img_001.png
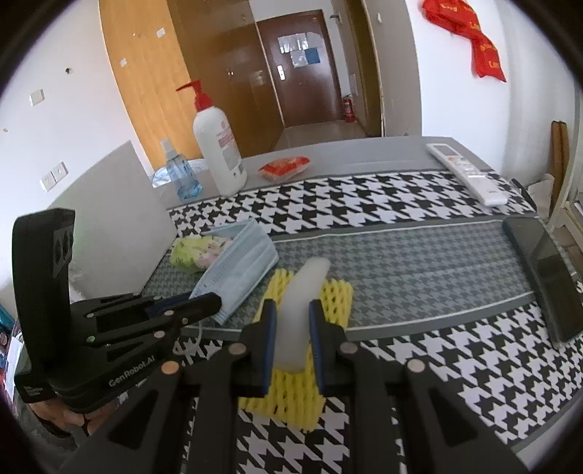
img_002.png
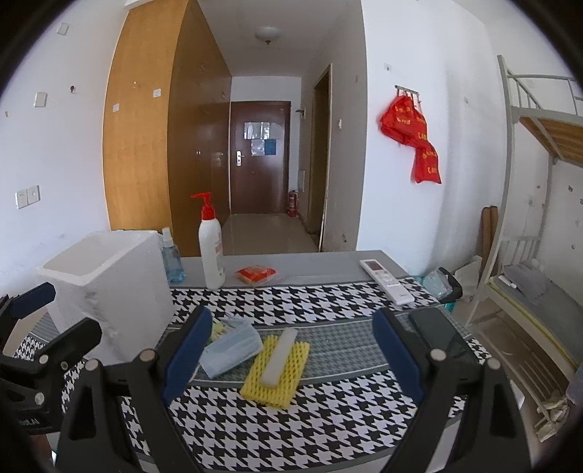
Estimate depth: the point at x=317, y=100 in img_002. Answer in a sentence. Measured from the camera, the point at x=317, y=100 in img_002 is 232.8 centimeters away.
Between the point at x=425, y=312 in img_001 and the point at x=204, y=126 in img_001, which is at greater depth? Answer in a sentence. Comparing the point at x=425, y=312 in img_001 with the point at x=204, y=126 in img_001, the object at greater depth is the point at x=204, y=126 in img_001.
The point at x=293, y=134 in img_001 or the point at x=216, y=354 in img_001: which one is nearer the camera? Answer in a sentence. Depth-wise, of the point at x=293, y=134 in img_001 and the point at x=216, y=354 in img_001, the nearer is the point at x=216, y=354 in img_001.
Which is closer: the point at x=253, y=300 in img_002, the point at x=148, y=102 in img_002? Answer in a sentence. For the point at x=253, y=300 in img_002 versus the point at x=148, y=102 in img_002, closer to the camera is the point at x=253, y=300 in img_002.
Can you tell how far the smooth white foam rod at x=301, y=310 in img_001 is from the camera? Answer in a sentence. The range from the camera to the smooth white foam rod at x=301, y=310 in img_001 is 12.3 centimeters.
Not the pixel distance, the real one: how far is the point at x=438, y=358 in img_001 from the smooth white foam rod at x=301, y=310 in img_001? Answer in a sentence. The point at x=438, y=358 in img_001 and the smooth white foam rod at x=301, y=310 in img_001 are 10.6 centimeters apart.
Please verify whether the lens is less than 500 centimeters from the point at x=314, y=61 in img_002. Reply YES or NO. YES.
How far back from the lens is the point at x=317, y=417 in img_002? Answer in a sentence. The distance between the lens and the point at x=317, y=417 in img_002 is 20.2 centimeters.
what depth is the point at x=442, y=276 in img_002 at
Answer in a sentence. Relative to the camera, the point at x=442, y=276 in img_002 sits at a depth of 144.3 centimeters.
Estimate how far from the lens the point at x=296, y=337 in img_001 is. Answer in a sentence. The distance from the camera to the point at x=296, y=337 in img_001 is 11.4 centimeters.
